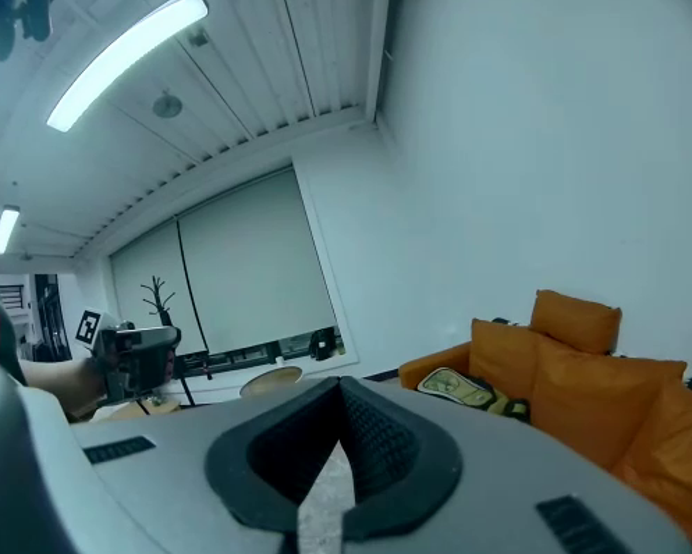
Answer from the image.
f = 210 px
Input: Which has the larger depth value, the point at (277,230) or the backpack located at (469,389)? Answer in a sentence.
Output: The point at (277,230) lies farther out.
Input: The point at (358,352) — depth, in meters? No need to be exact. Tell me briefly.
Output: About 2.0 m.
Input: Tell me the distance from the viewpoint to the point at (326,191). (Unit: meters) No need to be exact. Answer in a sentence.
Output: The camera is 2.0 m from the point at (326,191).
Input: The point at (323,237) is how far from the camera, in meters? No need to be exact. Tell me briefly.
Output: Depth: 2.0 m.
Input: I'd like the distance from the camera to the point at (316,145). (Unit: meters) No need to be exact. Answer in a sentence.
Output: I'd estimate 2.0 m.
